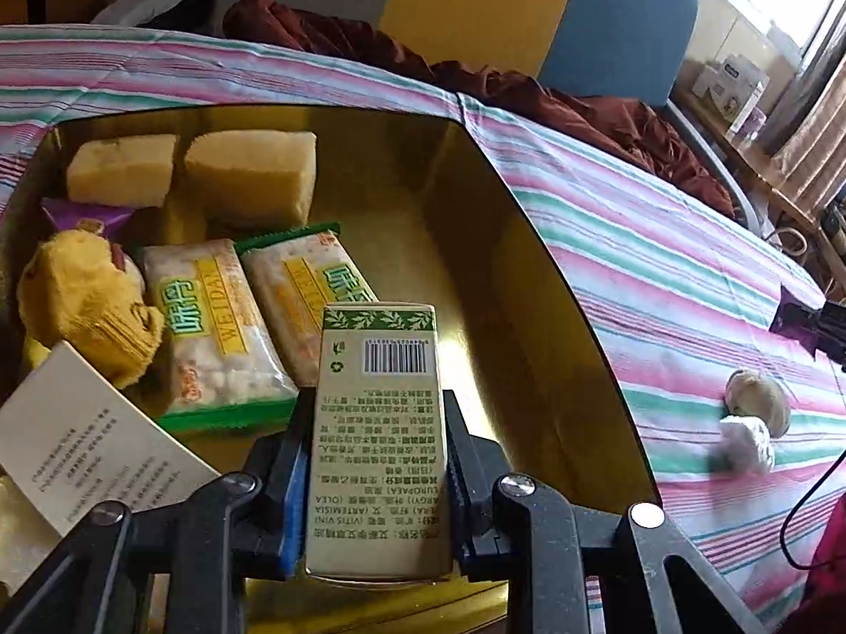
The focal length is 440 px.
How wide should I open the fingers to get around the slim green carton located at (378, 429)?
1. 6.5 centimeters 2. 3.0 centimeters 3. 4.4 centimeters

2.

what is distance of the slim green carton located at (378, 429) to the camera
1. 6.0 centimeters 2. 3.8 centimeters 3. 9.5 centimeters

3.

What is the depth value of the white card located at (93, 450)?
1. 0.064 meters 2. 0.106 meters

2.

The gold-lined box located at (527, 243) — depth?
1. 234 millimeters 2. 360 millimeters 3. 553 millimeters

1.

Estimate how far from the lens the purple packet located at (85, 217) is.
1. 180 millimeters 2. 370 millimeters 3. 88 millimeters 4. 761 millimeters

1.

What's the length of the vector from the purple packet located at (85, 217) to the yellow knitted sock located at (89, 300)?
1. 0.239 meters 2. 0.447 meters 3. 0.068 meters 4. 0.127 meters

3.

